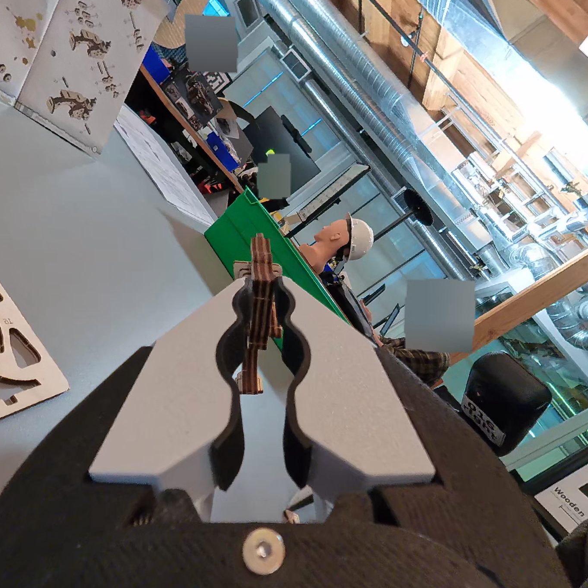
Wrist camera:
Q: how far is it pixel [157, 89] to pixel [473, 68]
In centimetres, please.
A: They're about 365 cm apart.
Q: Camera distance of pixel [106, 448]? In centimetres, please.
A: 6 cm, roughly.
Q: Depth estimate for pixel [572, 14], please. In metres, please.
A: 2.88 m from the camera.
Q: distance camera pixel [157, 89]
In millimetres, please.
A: That's 2103 mm.
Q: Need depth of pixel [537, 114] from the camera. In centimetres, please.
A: 258 cm from the camera.
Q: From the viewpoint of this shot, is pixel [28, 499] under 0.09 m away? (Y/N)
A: Y
